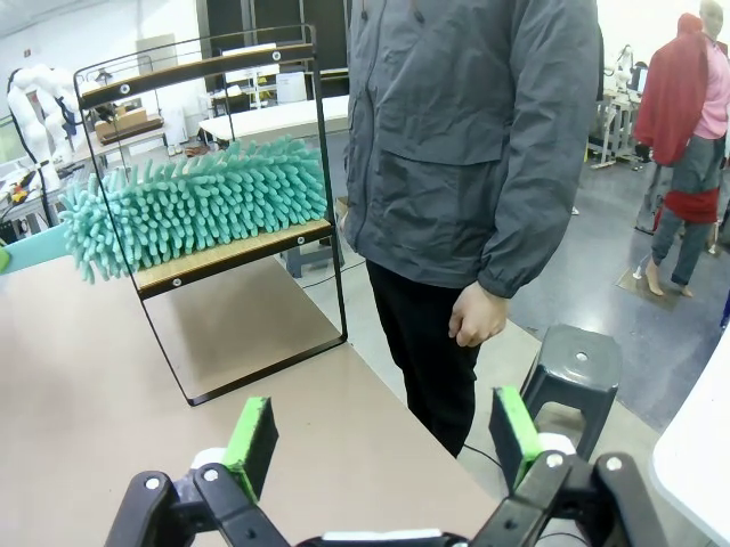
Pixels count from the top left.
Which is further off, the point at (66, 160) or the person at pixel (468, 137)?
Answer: The point at (66, 160).
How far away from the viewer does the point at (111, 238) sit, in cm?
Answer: 34.1 centimetres.
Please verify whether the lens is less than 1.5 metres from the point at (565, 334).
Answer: Yep.
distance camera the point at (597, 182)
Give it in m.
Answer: 3.360 metres.
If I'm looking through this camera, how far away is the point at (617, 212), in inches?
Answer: 109.4 inches.
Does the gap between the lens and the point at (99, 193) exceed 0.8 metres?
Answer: Nope.
